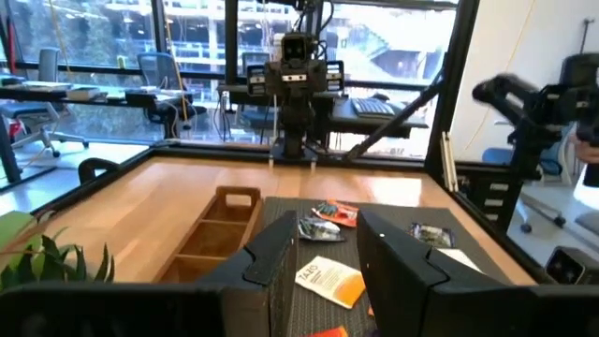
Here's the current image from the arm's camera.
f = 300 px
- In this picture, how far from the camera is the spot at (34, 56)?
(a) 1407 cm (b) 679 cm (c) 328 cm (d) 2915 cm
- (c)
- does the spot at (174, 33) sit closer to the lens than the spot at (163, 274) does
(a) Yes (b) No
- (b)
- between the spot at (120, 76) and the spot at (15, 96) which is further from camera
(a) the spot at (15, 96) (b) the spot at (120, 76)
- (b)
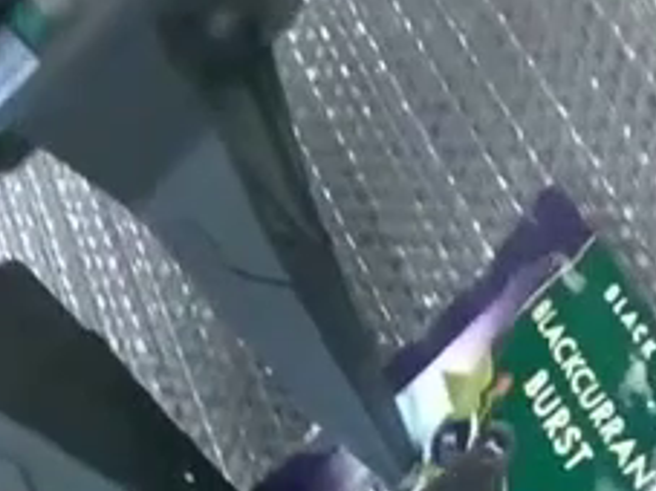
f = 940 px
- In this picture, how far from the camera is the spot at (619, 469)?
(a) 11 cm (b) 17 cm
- (a)
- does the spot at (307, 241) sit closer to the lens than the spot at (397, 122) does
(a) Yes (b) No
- (a)
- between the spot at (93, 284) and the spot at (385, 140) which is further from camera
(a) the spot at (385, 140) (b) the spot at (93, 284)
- (b)
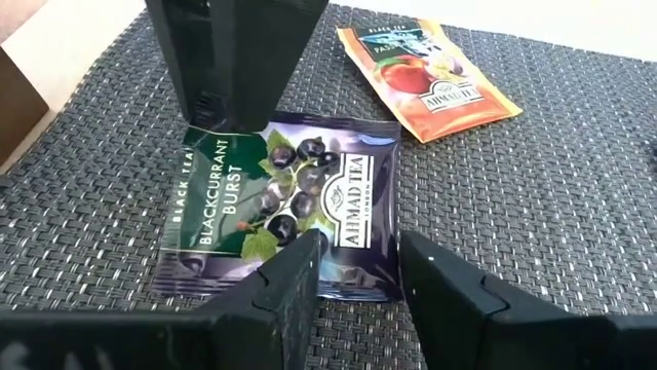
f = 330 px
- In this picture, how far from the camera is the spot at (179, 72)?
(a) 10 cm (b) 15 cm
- (a)
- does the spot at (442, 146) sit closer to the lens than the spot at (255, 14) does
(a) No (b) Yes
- (a)
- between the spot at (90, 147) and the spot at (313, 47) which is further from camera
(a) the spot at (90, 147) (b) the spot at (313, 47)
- (b)
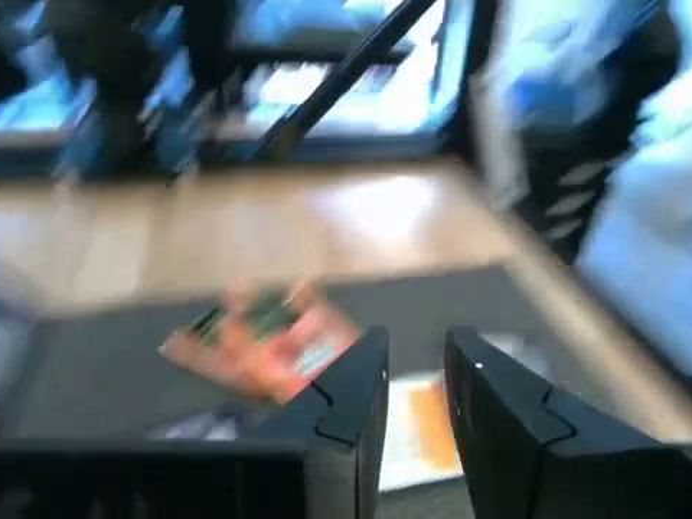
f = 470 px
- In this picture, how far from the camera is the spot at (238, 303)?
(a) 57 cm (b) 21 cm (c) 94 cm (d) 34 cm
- (d)
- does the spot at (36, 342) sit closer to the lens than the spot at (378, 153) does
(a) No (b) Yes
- (b)
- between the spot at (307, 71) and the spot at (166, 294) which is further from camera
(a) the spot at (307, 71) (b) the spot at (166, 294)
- (a)
